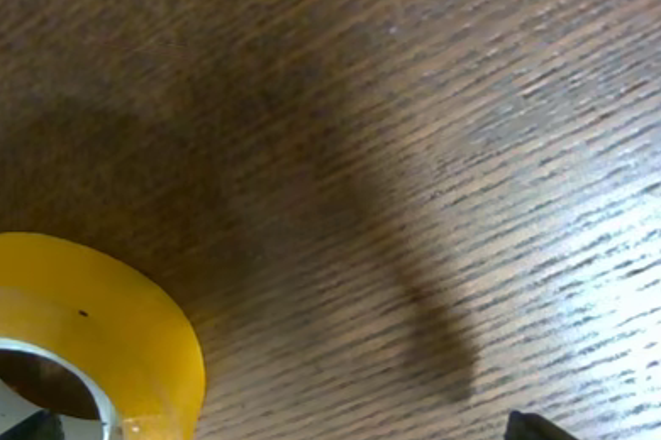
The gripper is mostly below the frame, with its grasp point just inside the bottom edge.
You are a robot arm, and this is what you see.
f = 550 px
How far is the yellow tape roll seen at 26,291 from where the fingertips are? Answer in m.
Approximately 0.05 m
